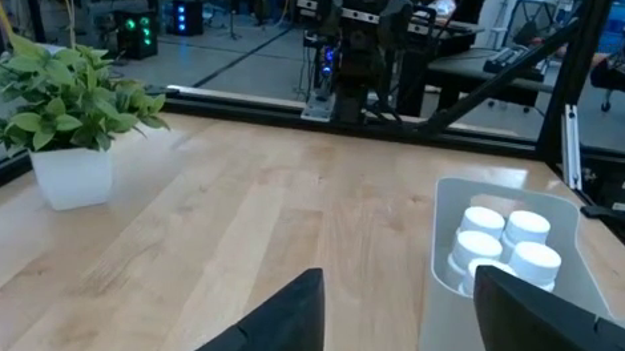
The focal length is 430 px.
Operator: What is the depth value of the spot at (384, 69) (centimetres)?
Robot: 72.5 cm
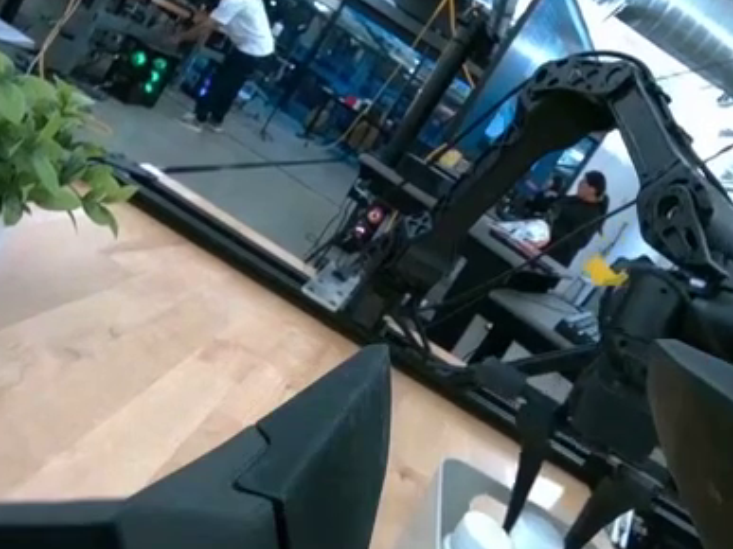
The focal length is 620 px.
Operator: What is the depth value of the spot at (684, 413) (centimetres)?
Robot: 8.5 cm
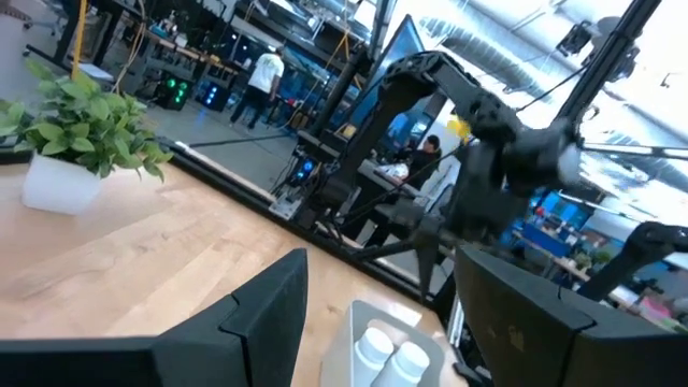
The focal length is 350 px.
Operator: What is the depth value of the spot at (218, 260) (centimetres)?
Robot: 50.2 cm
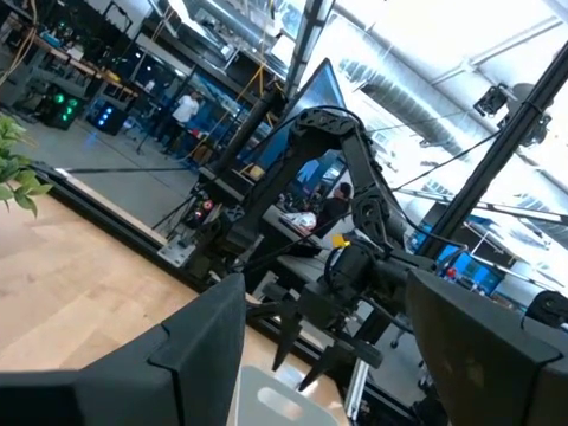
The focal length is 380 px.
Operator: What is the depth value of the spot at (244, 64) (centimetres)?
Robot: 469.2 cm
